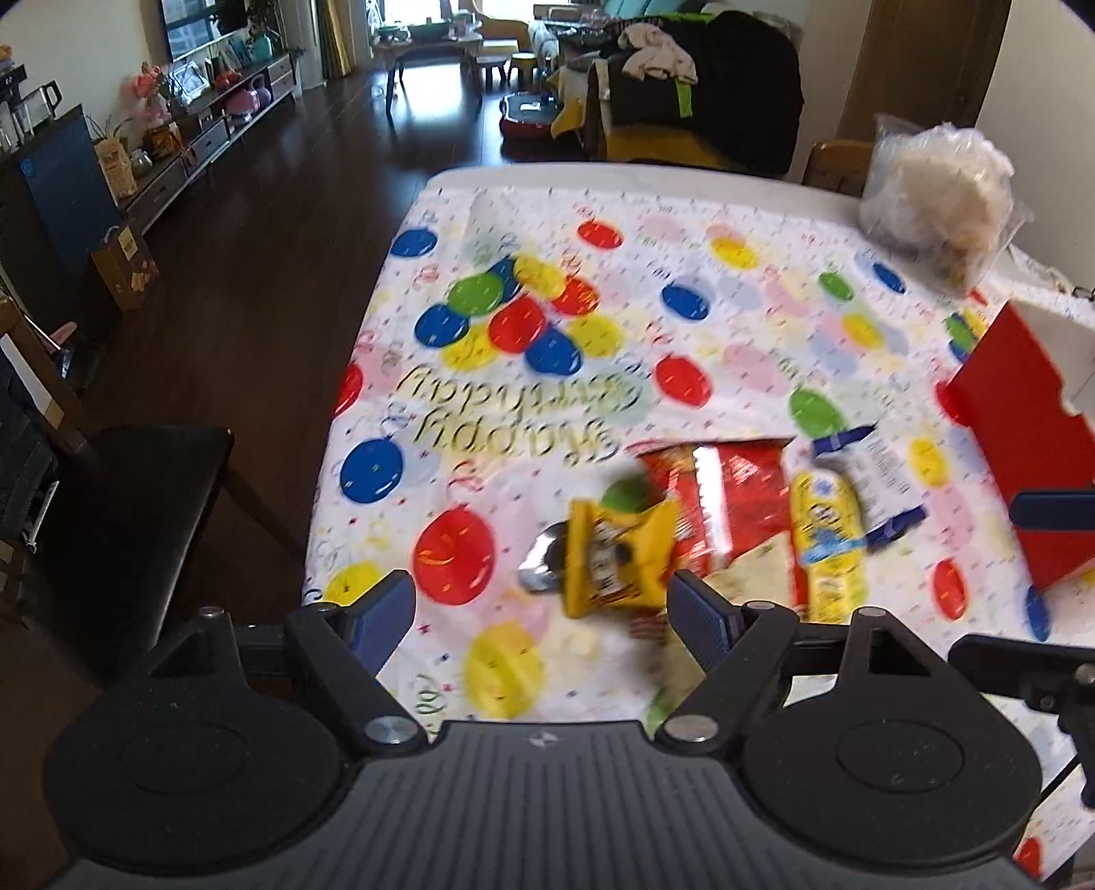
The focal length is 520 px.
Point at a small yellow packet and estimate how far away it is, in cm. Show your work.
Location: (617, 554)
Edges: (566, 558), (672, 559)
Span in the image = √((672 − 566)² + (559 − 558)²) = 106 px
Physical span ≈ 5.0 cm
Distance = focal length × physical span ÷ span in the image = 520 × 5.0 ÷ 106 = 24.5 cm
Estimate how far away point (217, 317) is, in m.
1.441
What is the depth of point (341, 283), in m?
1.531
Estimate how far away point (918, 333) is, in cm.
38.9
